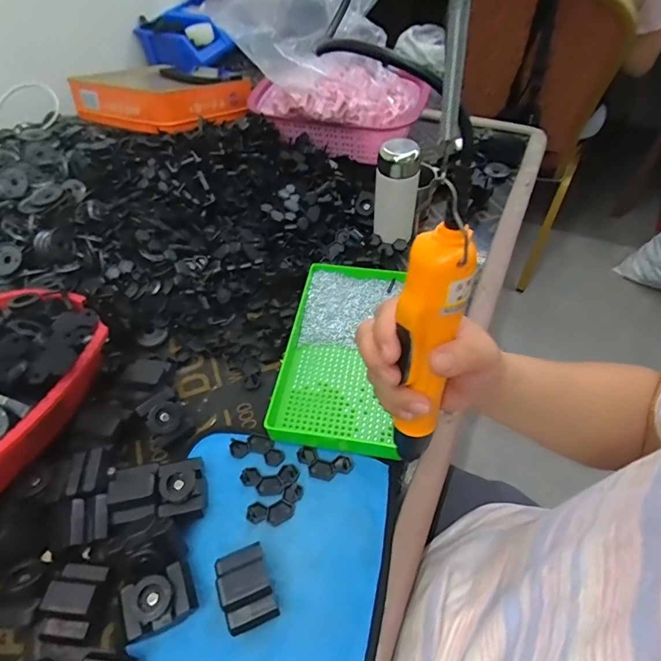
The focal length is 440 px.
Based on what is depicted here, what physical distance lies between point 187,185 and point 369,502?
51.6cm

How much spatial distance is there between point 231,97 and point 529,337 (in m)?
1.42

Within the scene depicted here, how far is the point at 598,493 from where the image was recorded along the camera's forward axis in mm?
292

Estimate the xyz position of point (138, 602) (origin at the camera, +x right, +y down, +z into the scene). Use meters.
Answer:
(-0.153, 0.216, 0.353)

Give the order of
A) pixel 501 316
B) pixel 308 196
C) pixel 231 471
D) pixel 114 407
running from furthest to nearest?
pixel 501 316 → pixel 308 196 → pixel 114 407 → pixel 231 471

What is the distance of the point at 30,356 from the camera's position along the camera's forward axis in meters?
0.40

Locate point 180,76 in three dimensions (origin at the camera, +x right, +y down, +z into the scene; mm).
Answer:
(-299, -507, 885)

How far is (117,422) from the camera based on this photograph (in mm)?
464

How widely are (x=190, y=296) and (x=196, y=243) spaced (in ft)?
0.31

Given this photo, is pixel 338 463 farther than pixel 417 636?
Yes

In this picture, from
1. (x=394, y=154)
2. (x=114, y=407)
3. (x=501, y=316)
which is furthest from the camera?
(x=501, y=316)

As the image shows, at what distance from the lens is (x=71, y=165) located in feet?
2.05

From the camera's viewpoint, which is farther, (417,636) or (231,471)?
(231,471)

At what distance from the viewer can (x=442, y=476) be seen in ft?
1.45

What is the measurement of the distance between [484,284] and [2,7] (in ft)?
4.78

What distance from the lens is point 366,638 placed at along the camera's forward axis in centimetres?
35.6

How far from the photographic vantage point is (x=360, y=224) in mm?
675

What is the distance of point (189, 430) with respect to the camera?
47.6 centimetres

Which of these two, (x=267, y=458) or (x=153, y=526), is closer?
(x=153, y=526)

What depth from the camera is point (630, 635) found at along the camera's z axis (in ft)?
0.70

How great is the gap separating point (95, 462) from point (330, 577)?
24.3cm

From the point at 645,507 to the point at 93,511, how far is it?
422mm

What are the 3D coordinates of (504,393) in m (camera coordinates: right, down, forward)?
(0.131, 0.048, 0.334)
